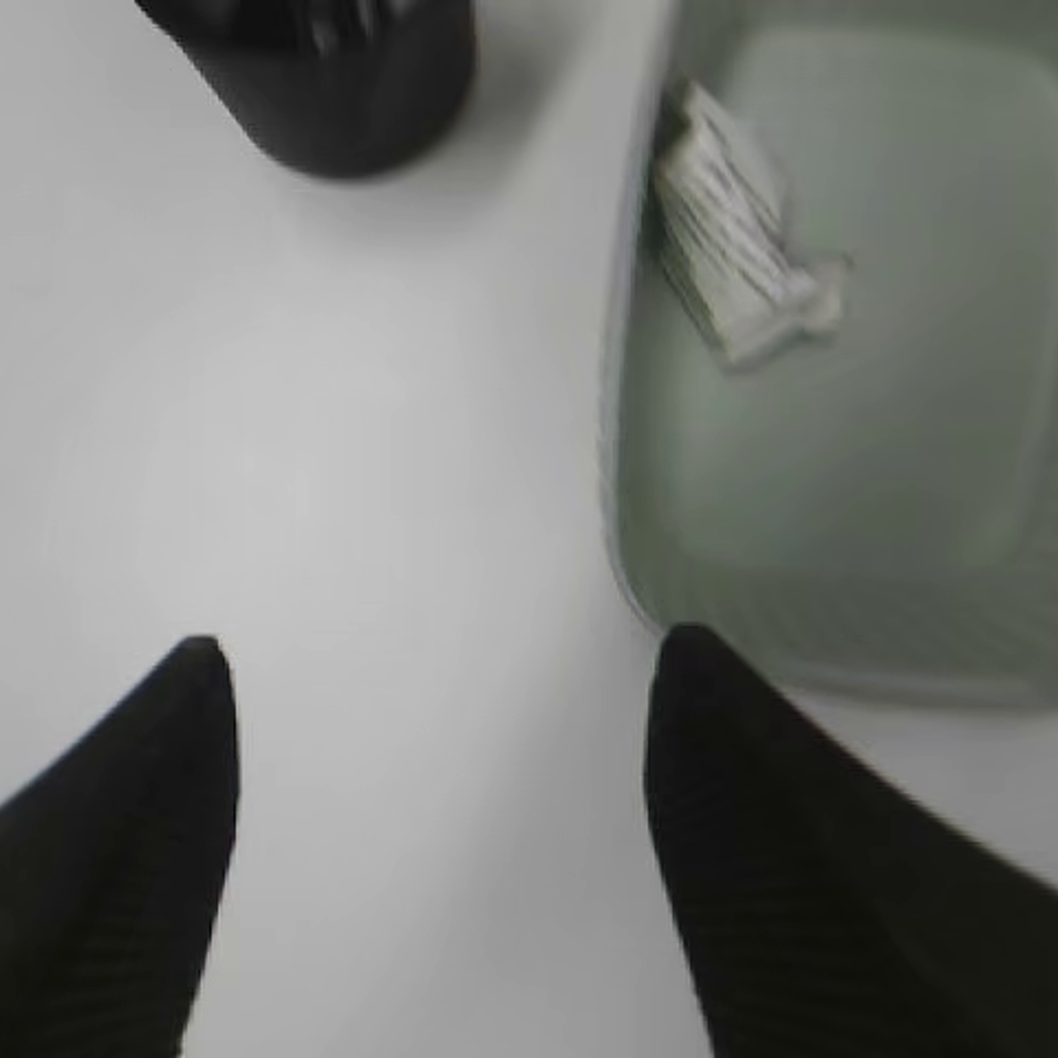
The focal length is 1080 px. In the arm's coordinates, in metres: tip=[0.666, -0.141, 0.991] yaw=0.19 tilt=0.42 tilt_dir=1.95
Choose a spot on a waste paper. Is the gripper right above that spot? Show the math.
Waste paper: at (737, 221)
Spot straight below the gripper: (490, 560)
Gap right in the picture ≈ 0.065 m
Gap up in the picture ≈ 0.090 m
Picture right, in the arm's axes = (cos(yaw), sin(yaw)) = (cos(0.19), sin(0.19)) = (0.982, 0.189)
Picture up, in the arm's axes = (-sin(yaw), cos(yaw)) = (-0.189, 0.982)
Move = gap right × picture right + gap up × picture up = 0.065 × (0.982, 0.189) + 0.090 × (-0.189, 0.982) = (0.047, 0.101) m
Target = tip + move = (0.666, -0.141) + (0.047, 0.101) = (0.713, -0.040) m
Length of the move = √(0.047² + 0.101²) = 0.111 m
Lined up (within 0.02 m)? 0.111 ≥ 0.02, so no
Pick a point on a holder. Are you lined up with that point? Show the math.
Holder: at (331, 76)
Spot straight below the gripper: (490, 560)
Gap right in the picture ≈ -0.034 m
Gap up in the picture ≈ 0.120 m
Picture right, in the arm's axes = (cos(yaw), sin(yaw)) = (cos(0.19), sin(0.19)) = (0.982, 0.189)
Picture up, in the arm's axes = (-sin(yaw), cos(yaw)) = (-0.189, 0.982)
Move = gap right × picture right + gap up × picture up = -0.034 × (0.982, 0.189) + 0.120 × (-0.189, 0.982) = (-0.056, 0.111) m
Target = tip + move = (0.666, -0.141) + (-0.056, 0.111) = (0.610, -0.030) m
Length of the move = √((-0.056)² + 0.111²) = 0.124 m
Lined up (within 0.02 m)? 0.124 ≥ 0.02, so no
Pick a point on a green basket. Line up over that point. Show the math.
Green basket: at (849, 472)
Spot straight below the gripper: (490, 560)
Gap right in the picture ≈ 0.105 m
Gap up in the picture ≈ 0.026 m
Picture right, in the arm's axes = (cos(yaw), sin(yaw)) = (cos(0.19), sin(0.19)) = (0.982, 0.189)
Picture up, in the arm's axes = (-sin(yaw), cos(yaw)) = (-0.189, 0.982)
Move = gap right × picture right + gap up × picture up = 0.105 × (0.982, 0.189) + 0.026 × (-0.189, 0.982) = (0.098, 0.045) m
Target = tip + move = (0.666, -0.141) + (0.098, 0.045) = (0.764, -0.096) m
Length of the move = √(0.098² + 0.045²) = 0.108 m
Lined up before the move (within 0.02 m)? 0.108 ≥ 0.02, so no
